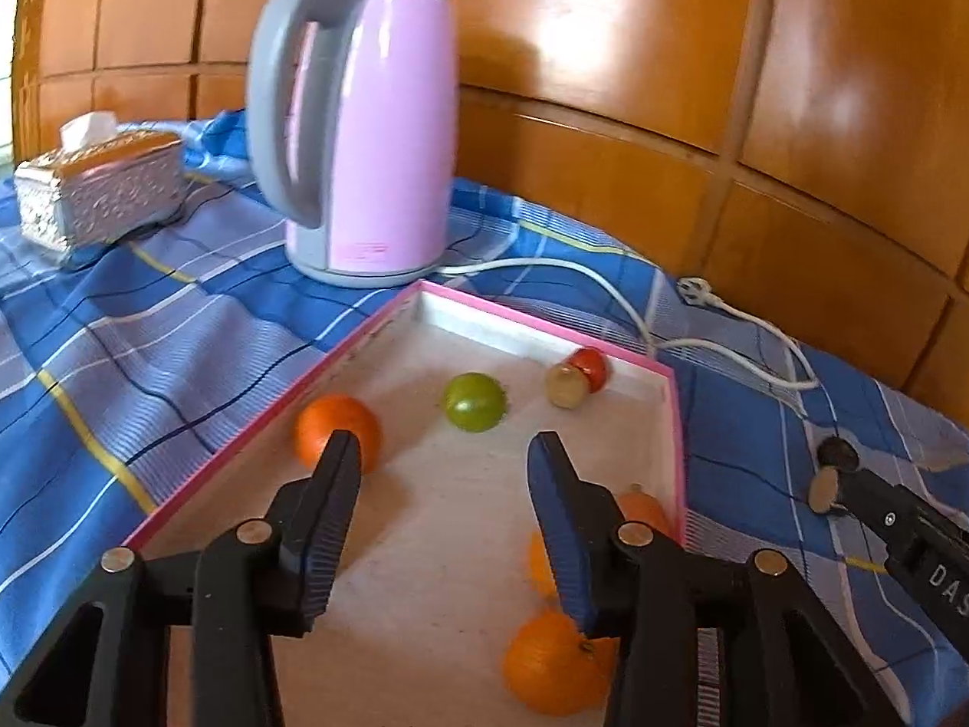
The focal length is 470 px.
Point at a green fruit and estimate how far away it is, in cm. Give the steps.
Location: (475, 402)
Opposite edges: (442, 399), (507, 406)
Apparent span = √((507 - 442)² + (406 - 399)²) = 65 px
Physical span ≈ 3.3 cm
Distance = focal length × physical span / apparent span = 470 × 3.3 / 65 = 23.9 cm
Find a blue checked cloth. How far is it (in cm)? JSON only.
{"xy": [64, 321], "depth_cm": 25.8}
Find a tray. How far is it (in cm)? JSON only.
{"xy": [670, 438], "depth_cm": 23.3}
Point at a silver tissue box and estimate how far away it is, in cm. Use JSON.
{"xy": [98, 195], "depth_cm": 33.4}
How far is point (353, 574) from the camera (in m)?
0.163
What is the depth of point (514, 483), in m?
0.220
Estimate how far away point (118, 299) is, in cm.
30.0
